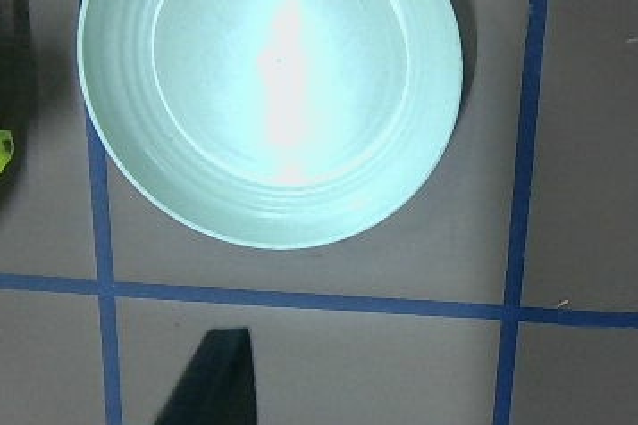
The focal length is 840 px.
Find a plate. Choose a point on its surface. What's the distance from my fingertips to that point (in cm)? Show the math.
Where the fingertips would meet: at (503, 343), depth ≈ 15.9 cm
Plate: at (268, 45), depth ≈ 44.6 cm
Ahead = object depth - fingertip depth = 44.6 - 15.9 = 28.7 cm
Right of the fingertips ≈ -10.4 cm
Down from the fingertips ≈ -8.9 cm
Distance = sqrt(ahead^2 + right^2 + down^2) = sqrt(28.7^2 + (-10.4)^2 + (-8.9)^2) = 31.8 cm
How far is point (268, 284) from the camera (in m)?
0.492
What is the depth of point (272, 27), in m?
0.443
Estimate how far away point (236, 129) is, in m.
0.459
